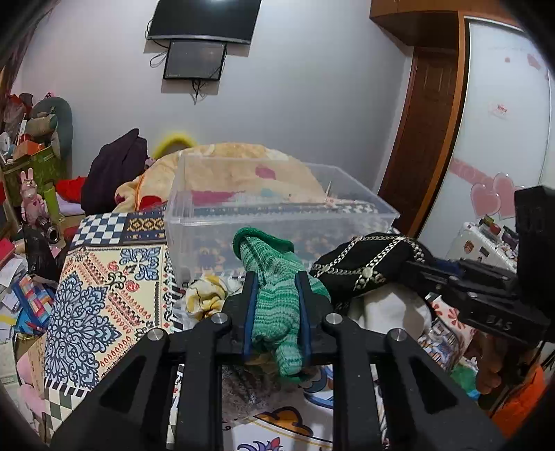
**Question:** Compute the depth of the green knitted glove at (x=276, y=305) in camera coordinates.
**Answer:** Along the camera's viewing axis, the green knitted glove at (x=276, y=305) is 9.4cm out.

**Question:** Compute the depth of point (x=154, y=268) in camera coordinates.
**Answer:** Along the camera's viewing axis, point (x=154, y=268) is 19.7cm out.

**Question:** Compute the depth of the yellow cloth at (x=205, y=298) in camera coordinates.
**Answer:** Along the camera's viewing axis, the yellow cloth at (x=205, y=298) is 13.5cm out.

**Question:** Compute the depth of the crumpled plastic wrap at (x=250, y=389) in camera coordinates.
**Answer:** Along the camera's viewing axis, the crumpled plastic wrap at (x=250, y=389) is 10.5cm out.

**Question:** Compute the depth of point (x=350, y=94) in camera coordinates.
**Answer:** Along the camera's viewing axis, point (x=350, y=94) is 164.1cm out.

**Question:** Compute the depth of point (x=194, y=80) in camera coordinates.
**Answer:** Along the camera's viewing axis, point (x=194, y=80) is 116.5cm out.

